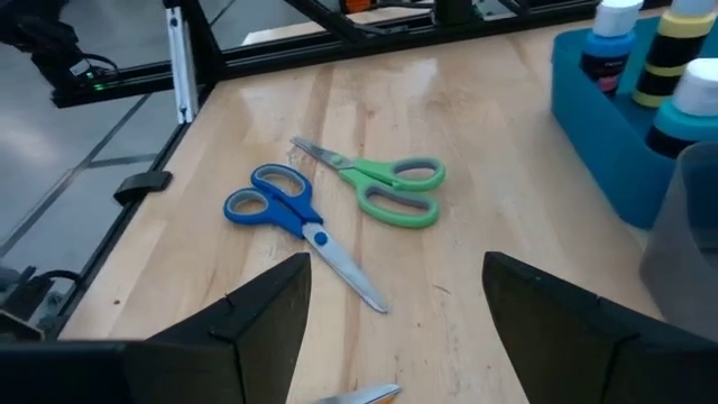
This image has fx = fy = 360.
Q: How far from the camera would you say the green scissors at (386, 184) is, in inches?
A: 12.2 in
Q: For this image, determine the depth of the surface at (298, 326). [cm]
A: 9.3 cm
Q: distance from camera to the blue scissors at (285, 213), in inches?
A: 12.2 in
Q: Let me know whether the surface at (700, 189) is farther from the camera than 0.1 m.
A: Yes
